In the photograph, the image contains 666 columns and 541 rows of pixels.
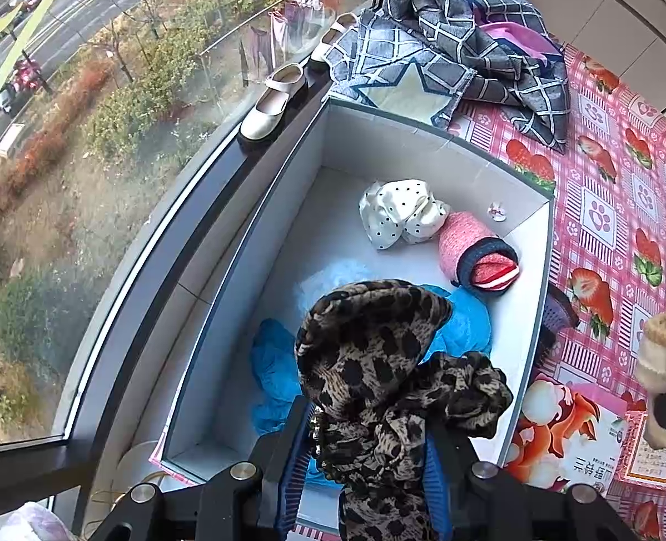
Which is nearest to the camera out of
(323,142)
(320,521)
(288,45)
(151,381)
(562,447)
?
(320,521)

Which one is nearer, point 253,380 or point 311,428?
point 311,428

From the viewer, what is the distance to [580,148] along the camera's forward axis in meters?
0.390

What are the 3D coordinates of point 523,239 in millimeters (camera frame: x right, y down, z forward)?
(167, -32, 270)

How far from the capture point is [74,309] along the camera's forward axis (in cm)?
81.6

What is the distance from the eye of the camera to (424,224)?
265 millimetres

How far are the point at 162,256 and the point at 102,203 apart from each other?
484mm

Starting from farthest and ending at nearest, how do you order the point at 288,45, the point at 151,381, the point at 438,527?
the point at 288,45, the point at 151,381, the point at 438,527

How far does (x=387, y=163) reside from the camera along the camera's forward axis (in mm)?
296

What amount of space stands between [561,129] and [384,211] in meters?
0.307

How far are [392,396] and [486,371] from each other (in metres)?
0.032

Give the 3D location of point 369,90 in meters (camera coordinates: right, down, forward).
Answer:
(0.036, -0.203, 0.342)

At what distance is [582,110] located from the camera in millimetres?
423

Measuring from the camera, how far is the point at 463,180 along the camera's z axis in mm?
275

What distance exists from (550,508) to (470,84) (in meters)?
0.425

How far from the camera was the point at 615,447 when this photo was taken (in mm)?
200

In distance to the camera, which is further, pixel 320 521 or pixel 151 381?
pixel 151 381

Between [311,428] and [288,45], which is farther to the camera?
[288,45]

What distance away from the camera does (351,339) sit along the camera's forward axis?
0.088 metres

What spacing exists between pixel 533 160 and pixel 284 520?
0.450m

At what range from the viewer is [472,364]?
0.309 ft

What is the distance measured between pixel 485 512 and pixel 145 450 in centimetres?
86.4

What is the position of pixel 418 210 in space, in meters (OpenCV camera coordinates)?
(0.066, -0.048, 0.260)
